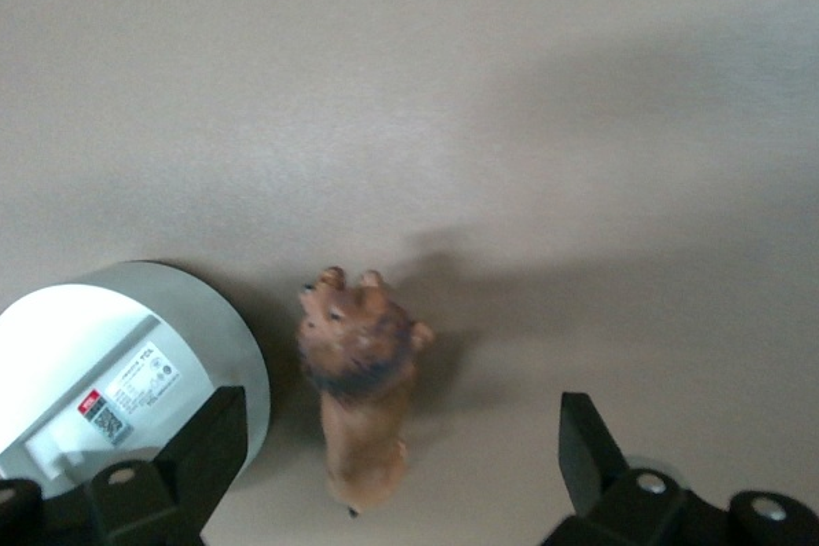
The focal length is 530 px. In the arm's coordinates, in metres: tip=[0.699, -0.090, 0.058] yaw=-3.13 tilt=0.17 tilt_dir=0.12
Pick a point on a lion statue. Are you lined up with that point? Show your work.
Lion statue: at (359, 396)
Where the gripper would land: (412, 405)
Error right in the image ≈ -0.012 m
Error up in the image ≈ 0.011 m
Image right, in the arm's axes = (cos(yaw), sin(yaw)) = (cos(-3.13), sin(-3.13)) = (-1.000, -0.012)
Image up, in the arm's axes = (-sin(yaw), cos(yaw)) = (0.012, -1.000)
Move = error right × image right + error up × image up = -0.012 × (-1.000, -0.012) + 0.011 × (0.012, -1.000) = (0.012, -0.011) m
Goal = tip + move = (0.699, -0.090) + (0.012, -0.011) = (0.711, -0.101) m
Length of the move = √(0.012² + (-0.011)²) = 0.016 m
Lined up (within 0.02 m)? 0.016 < 0.02, so yes
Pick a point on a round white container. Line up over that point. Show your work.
Round white container: at (117, 367)
Where the gripper would land: (412, 405)
Error right in the image ≈ -0.131 m
Error up in the image ≈ -0.002 m
Image right, in the arm's axes = (cos(yaw), sin(yaw)) = (cos(-3.13), sin(-3.13)) = (-1.000, -0.012)
Image up, in the arm's axes = (-sin(yaw), cos(yaw)) = (0.012, -1.000)
Move = error right × image right + error up × image up = -0.131 × (-1.000, -0.012) + (-0.002) × (0.012, -1.000) = (0.131, 0.004) m
Goal = tip + move = (0.699, -0.090) + (0.131, 0.004) = (0.830, -0.086) m
Length of the move = √(0.131² + 0.004²) = 0.131 m
Lined up already (within 0.02 m)? 0.131 ≥ 0.02, so no
